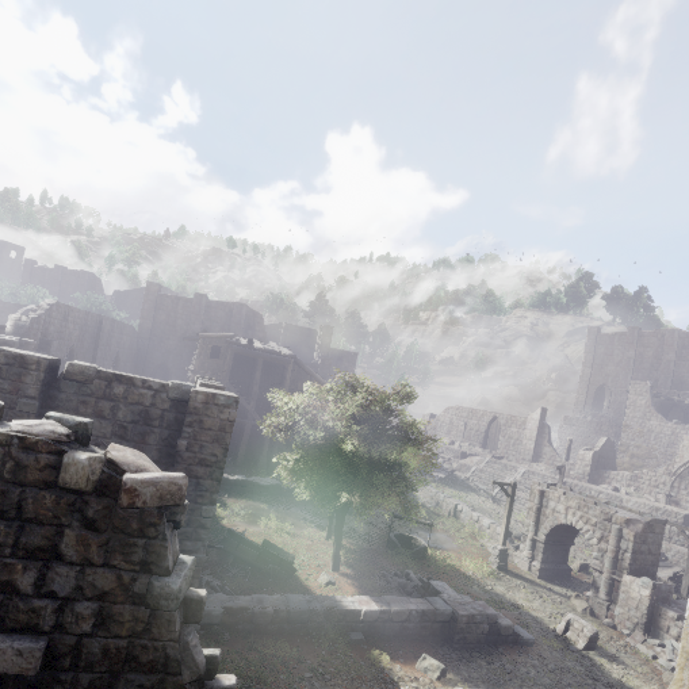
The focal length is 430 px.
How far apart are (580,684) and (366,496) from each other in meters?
8.74

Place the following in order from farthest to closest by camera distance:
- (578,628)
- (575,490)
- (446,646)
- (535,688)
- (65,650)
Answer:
(575,490), (578,628), (446,646), (535,688), (65,650)

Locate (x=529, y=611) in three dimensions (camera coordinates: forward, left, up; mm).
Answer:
(18759, -8134, -11874)

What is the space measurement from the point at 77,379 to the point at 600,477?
44112 millimetres

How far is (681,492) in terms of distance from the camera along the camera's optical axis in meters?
35.9

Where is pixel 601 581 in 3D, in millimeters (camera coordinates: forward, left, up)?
(20417, -12135, -11353)

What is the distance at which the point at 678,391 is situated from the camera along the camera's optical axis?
50.9 meters

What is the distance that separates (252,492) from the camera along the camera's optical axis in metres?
25.9

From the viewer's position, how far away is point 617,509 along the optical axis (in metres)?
22.1

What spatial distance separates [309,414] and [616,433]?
173ft

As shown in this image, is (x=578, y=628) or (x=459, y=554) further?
(x=459, y=554)

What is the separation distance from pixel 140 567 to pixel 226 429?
661 centimetres

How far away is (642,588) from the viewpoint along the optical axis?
18.7 meters

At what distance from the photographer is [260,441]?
33525 mm

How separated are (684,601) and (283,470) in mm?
19763

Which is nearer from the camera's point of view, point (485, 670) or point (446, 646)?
point (485, 670)

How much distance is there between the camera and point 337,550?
17883mm

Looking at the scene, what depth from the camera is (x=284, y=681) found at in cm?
1026

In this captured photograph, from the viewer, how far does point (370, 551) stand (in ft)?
70.7

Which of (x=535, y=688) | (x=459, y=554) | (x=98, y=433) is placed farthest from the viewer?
(x=459, y=554)

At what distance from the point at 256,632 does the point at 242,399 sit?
66.6 ft

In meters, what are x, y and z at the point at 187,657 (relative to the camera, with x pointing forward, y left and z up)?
(5.17, 2.01, -4.01)
